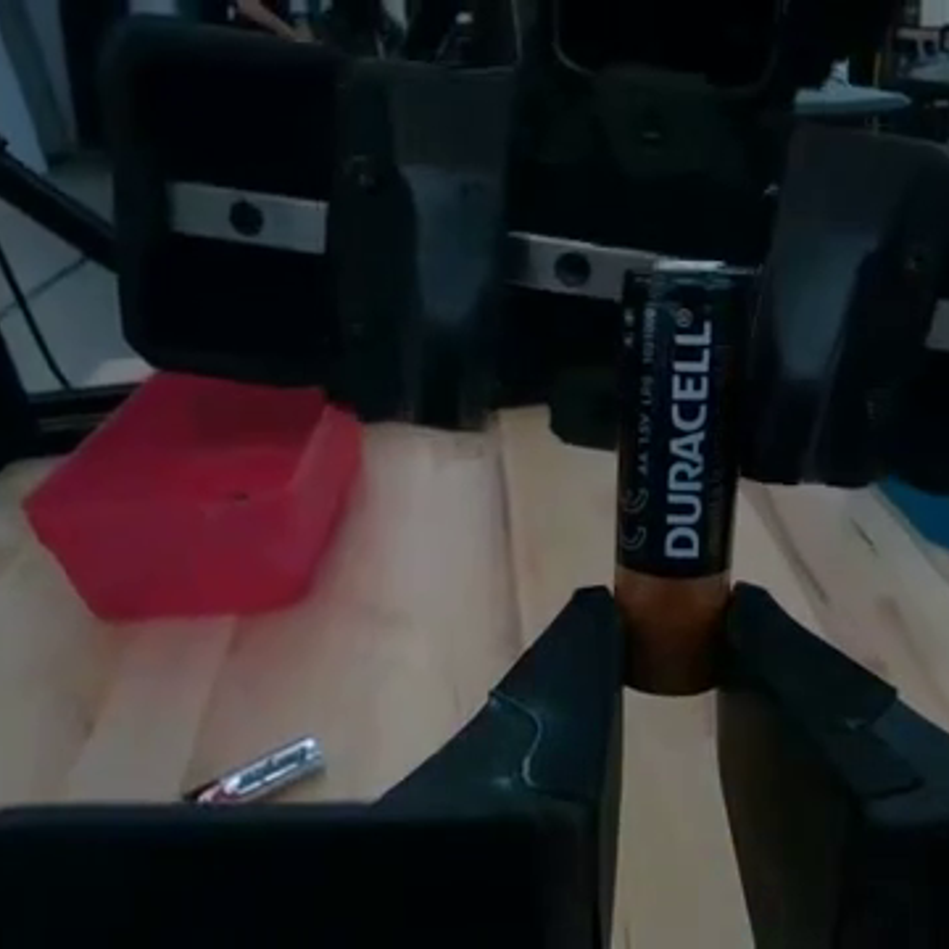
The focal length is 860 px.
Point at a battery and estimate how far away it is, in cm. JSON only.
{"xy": [691, 293], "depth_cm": 9.5}
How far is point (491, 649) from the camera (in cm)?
39.1
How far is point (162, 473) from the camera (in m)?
0.528
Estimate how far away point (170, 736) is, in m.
0.354
